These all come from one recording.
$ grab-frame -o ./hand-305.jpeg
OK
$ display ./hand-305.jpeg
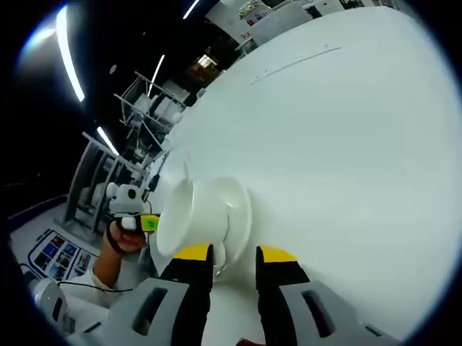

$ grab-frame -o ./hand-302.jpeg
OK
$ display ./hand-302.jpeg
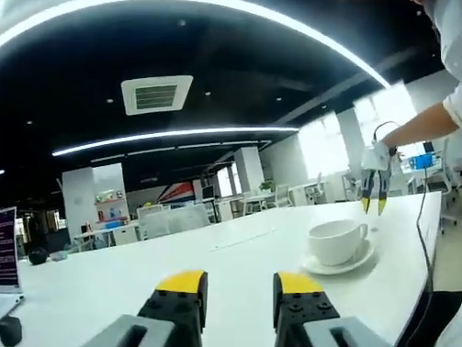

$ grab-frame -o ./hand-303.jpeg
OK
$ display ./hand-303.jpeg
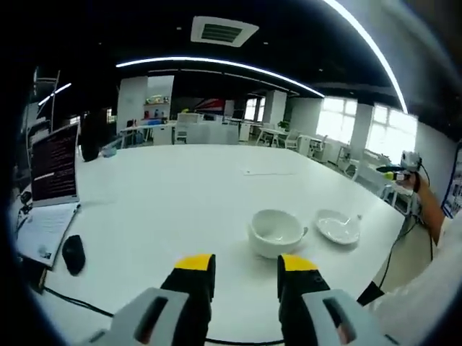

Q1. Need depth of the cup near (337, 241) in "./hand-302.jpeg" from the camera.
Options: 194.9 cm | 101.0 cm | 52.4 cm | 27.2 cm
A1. 27.2 cm

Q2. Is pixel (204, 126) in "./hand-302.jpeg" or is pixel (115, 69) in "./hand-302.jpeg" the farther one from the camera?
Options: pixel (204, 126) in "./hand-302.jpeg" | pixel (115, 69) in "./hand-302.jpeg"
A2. pixel (204, 126) in "./hand-302.jpeg"

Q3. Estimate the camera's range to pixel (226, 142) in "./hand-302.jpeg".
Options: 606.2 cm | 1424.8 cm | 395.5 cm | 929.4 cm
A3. 606.2 cm

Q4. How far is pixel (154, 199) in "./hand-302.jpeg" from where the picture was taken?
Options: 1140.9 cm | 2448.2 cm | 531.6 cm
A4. 531.6 cm

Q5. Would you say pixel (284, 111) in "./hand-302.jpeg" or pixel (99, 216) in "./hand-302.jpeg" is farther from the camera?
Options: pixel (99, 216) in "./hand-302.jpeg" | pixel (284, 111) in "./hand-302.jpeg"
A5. pixel (284, 111) in "./hand-302.jpeg"

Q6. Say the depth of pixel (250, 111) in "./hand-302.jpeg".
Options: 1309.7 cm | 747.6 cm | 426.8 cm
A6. 426.8 cm

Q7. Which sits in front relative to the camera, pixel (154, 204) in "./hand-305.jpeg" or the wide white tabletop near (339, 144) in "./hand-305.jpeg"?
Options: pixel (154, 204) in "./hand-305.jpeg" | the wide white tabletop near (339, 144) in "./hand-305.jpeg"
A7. the wide white tabletop near (339, 144) in "./hand-305.jpeg"

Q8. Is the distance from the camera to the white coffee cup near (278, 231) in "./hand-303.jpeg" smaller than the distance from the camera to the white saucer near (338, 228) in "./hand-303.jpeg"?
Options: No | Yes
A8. Yes

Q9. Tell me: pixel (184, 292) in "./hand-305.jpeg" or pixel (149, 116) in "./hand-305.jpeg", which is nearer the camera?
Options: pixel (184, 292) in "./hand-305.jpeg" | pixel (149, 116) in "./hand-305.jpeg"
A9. pixel (184, 292) in "./hand-305.jpeg"

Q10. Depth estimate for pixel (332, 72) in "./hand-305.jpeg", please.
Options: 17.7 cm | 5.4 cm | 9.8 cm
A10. 17.7 cm

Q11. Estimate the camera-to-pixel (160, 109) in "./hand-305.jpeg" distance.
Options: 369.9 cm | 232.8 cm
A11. 232.8 cm

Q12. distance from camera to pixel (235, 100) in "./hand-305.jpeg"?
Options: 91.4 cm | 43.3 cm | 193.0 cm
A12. 43.3 cm

